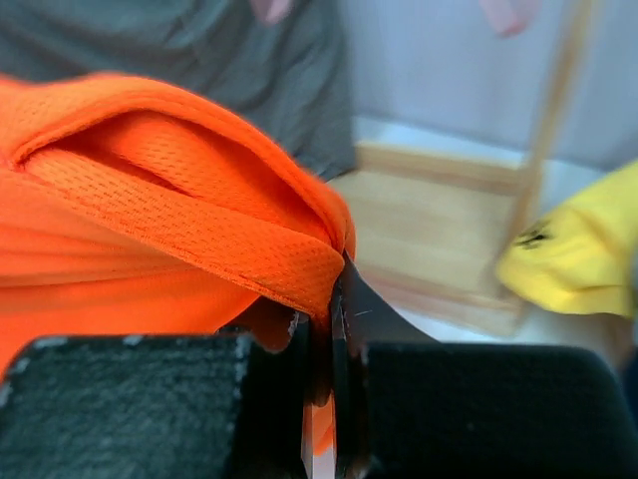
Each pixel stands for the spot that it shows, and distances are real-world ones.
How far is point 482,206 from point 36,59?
23.01 inches

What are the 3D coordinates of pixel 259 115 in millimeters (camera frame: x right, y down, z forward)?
(-93, -188, 548)

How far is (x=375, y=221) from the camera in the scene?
22.16 inches

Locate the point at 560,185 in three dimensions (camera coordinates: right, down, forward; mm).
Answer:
(371, -92, 579)

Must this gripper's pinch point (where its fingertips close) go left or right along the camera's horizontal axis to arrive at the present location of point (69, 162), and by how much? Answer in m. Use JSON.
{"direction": "left", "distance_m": 0.057}

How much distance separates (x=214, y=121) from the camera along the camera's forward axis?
0.305 feet

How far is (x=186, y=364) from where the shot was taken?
3.1cm

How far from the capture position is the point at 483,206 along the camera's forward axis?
1.762ft

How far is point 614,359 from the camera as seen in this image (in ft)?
1.22

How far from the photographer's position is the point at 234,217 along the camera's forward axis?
93 millimetres

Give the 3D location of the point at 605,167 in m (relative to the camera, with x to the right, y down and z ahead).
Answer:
(0.404, -0.111, 0.526)

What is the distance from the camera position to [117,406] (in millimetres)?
28

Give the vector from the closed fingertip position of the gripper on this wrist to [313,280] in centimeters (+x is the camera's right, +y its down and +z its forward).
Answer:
(-0.1, -0.7, -4.7)

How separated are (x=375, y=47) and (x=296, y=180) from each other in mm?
578

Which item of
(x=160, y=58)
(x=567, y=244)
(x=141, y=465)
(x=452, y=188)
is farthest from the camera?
(x=452, y=188)

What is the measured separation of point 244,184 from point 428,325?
1.210 feet

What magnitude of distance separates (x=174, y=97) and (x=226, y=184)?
0.03 m

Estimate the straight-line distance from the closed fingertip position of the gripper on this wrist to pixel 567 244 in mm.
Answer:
276

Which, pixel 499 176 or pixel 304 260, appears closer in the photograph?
pixel 304 260

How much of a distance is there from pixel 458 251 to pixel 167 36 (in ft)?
1.46

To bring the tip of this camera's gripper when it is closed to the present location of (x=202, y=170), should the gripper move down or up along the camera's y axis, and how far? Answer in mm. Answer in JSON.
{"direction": "up", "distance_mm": 36}

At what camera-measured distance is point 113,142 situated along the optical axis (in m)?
0.09

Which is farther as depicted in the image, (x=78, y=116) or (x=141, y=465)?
(x=78, y=116)

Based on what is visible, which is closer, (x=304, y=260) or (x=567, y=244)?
(x=304, y=260)

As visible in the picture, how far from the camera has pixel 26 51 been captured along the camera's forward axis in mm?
401

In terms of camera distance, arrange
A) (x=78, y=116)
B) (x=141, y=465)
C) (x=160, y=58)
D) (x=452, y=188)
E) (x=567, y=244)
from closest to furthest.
(x=141, y=465), (x=78, y=116), (x=567, y=244), (x=160, y=58), (x=452, y=188)
